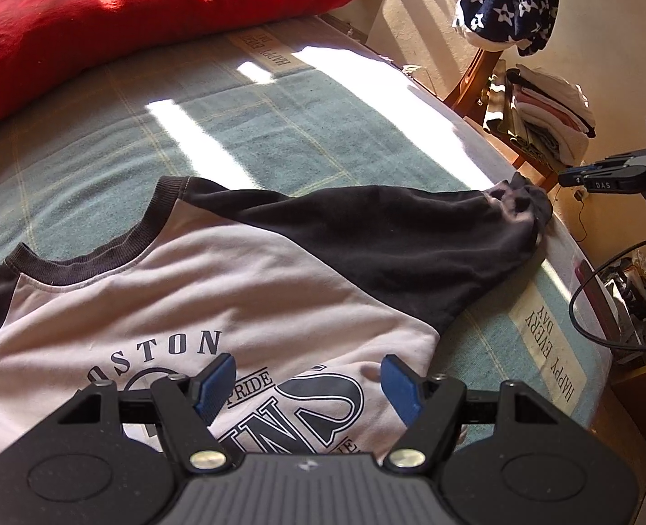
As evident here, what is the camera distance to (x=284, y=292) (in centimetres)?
25.6

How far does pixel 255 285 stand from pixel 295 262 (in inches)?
1.55

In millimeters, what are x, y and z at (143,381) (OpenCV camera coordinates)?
(-123, 81, 198)

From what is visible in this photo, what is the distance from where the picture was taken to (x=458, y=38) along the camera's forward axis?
118.1 cm

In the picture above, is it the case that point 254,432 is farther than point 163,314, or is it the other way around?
point 163,314

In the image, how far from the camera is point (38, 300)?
202mm

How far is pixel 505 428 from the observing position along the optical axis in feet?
0.212

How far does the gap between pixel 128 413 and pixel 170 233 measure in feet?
0.662

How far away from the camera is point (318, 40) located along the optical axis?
52.4 centimetres

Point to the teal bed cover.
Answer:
(266, 124)

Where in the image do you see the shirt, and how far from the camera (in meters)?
(202, 292), 0.233 meters

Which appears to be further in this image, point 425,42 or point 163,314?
point 425,42

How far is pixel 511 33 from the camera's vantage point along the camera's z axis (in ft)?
1.909

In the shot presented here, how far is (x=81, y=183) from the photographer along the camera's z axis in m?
0.270

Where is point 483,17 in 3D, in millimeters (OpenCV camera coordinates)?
(400, -606, 600)

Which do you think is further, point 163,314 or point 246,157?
point 246,157

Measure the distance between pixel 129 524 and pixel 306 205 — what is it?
274 mm

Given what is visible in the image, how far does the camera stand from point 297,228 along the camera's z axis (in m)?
0.285

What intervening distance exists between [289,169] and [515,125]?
2.493 ft
